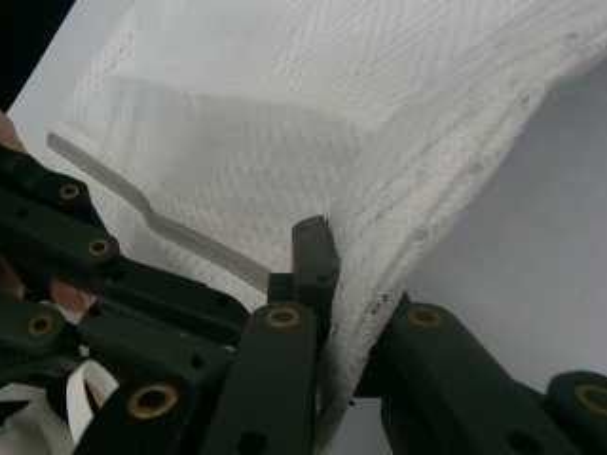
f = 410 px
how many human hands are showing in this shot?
just one, partly visible

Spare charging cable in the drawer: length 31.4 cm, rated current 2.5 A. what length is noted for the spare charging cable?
The spare charging cable is noted as 31.4 cm long.

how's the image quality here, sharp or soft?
It's a bit soft and low-res, with fairly dim, flat lighting.

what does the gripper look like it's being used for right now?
It seems to be gripping or handling a white mesh fabric item by its edge.

Camera-to-zipper tape at (148, 222) range? Use millimeters.
About 213 millimetres.

Along the viewing direction, how far away is pixel (499, 313)? Use millimeters.
About 127 millimetres.

Work out how far pixel (499, 313) is from the zipper tape at (148, 222). Use millimeters.
About 167 millimetres.

